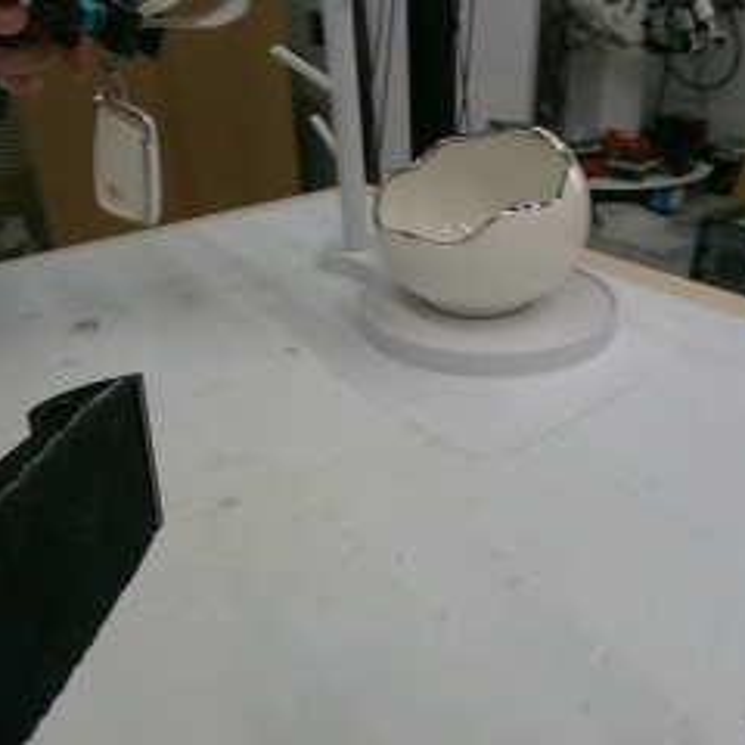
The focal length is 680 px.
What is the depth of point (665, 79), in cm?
313.0
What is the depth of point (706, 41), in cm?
262.8
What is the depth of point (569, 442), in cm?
32.6
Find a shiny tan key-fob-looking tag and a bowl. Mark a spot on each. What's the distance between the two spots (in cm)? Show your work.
Shiny tan key-fob-looking tag: at (125, 159), depth ~ 37.4 cm
Bowl: at (492, 262), depth ~ 37.5 cm
Gap across the image ~ 21.1 cm
Depth gap = 37.5 - 37.4 = 0.1 cm
Total distance = sqrt(gap across the image**2 + depth gap**2) = sqrt(21.1**2 + 0.1**2) = 21.1 cm
